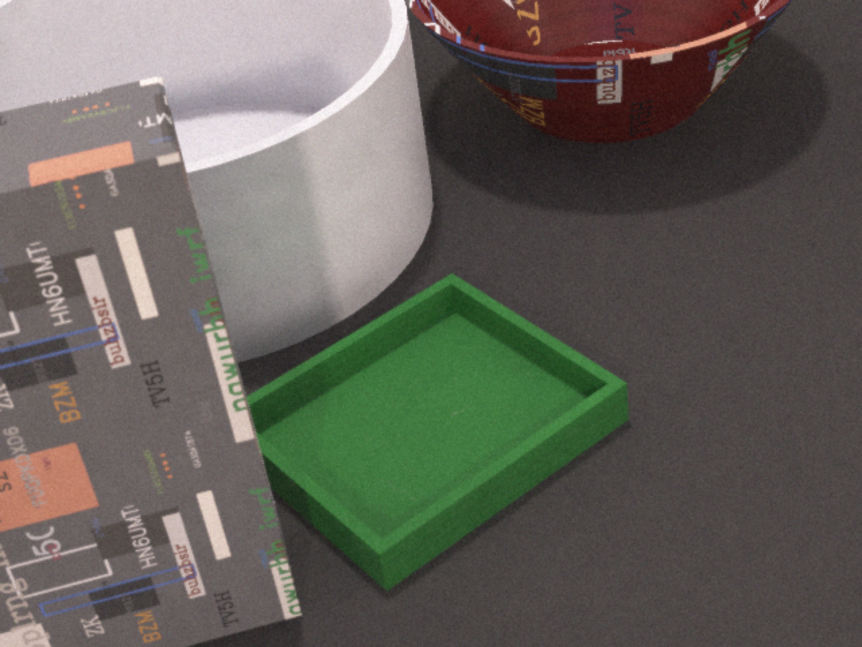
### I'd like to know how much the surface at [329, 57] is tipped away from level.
about 90°

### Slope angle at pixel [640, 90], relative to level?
about 56°

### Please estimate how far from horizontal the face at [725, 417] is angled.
about 0°

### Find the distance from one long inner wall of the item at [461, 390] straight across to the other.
about 5.4 centimetres

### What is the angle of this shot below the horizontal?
about 39°

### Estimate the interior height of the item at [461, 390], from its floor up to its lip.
about 0.8 centimetres

